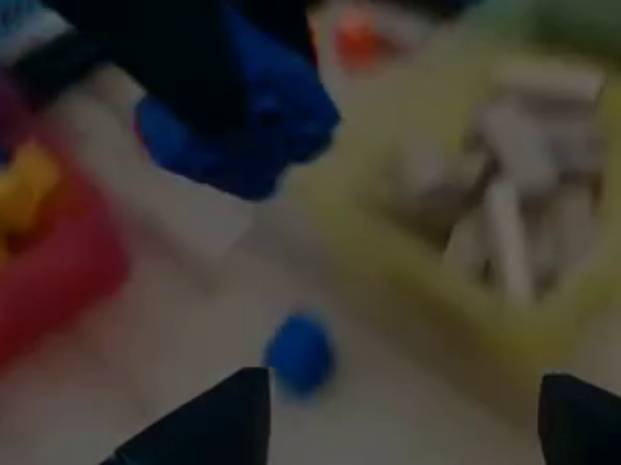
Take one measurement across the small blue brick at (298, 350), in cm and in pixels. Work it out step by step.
Real size ≈ 3.9 cm
Endpoints: (279, 330), (327, 379)
Apparent size = √((327 − 279)² + (379 − 330)²) = 69 px
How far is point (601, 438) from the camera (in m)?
0.085
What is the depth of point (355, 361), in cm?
37.7
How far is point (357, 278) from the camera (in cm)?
41.5
